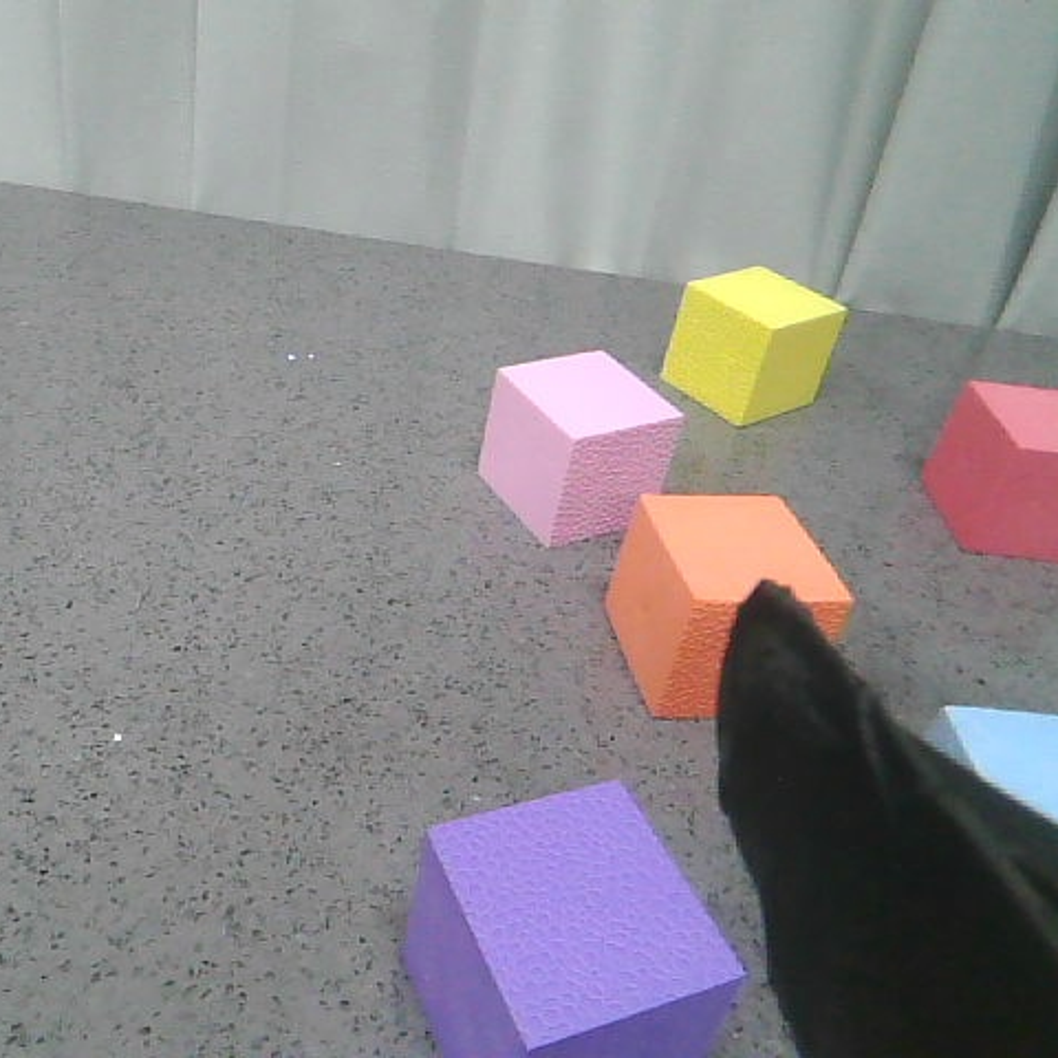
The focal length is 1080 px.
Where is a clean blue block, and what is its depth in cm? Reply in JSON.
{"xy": [1015, 763], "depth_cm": 32.7}
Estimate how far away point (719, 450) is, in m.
0.567
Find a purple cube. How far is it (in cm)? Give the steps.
Location: (569, 926)
Edge pixels: (408, 920), (713, 920)
Apparent span = 713 - 408 = 305 px
True span ~ 8.1 cm
Distance from the camera = focal length * true span / apparent span = 1080 * 8.1 / 305 = 28.7 cm
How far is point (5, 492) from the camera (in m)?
0.478
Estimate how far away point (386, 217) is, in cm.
74.0
